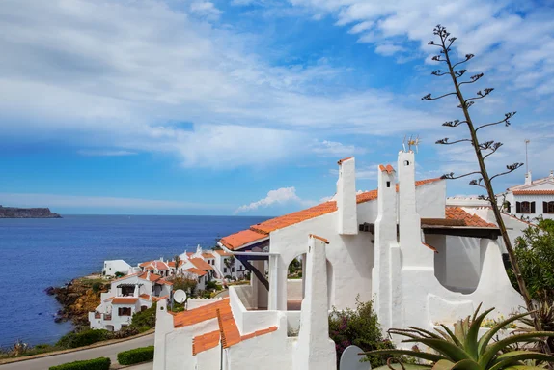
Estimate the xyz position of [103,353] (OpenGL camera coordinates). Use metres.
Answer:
(-12.06, -11.70, -31.77)

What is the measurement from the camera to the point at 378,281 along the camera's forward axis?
13.2 meters

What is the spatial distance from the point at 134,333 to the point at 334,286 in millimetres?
29820

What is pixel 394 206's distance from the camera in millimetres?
13674

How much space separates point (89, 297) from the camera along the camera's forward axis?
75.2 metres

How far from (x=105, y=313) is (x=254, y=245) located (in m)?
48.3

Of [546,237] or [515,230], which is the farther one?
[515,230]

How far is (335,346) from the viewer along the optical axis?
1185 cm

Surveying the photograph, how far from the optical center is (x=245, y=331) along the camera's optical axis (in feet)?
43.1

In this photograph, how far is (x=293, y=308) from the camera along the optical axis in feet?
57.6

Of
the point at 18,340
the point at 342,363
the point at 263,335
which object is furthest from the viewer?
the point at 18,340

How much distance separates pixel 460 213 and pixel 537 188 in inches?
1248

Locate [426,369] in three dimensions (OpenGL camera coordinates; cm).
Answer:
(166, -205, -505)

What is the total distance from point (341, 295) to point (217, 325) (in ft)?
16.1

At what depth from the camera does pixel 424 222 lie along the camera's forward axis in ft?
49.8

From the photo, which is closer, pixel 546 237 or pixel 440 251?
pixel 546 237

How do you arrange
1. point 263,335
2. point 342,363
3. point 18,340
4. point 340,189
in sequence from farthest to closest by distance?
point 18,340 → point 340,189 → point 263,335 → point 342,363

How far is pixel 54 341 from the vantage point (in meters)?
52.4

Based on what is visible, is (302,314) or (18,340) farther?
(18,340)

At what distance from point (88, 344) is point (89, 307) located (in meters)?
38.1

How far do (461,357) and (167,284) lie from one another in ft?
222

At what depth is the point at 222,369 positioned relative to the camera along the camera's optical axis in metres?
13.8

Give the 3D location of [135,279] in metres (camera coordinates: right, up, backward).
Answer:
(-20.55, -13.77, -66.32)
